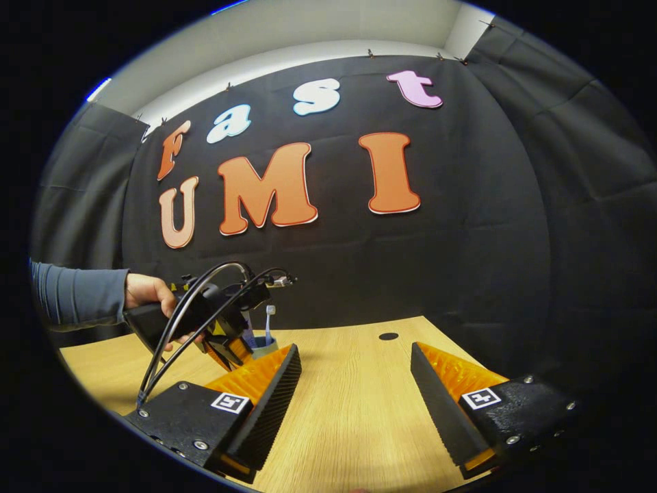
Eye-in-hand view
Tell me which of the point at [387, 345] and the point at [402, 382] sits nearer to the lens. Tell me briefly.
Going with the point at [402, 382].
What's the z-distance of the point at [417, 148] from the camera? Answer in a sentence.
Its depth is about 58.5 centimeters.
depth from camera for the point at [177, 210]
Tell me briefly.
78.3 centimeters or so.
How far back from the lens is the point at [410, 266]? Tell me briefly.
Approximately 60.4 centimeters.
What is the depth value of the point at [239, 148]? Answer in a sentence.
The depth is 71.0 centimeters.
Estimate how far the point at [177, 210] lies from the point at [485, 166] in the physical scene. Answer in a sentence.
I'd say 119.1 centimeters.
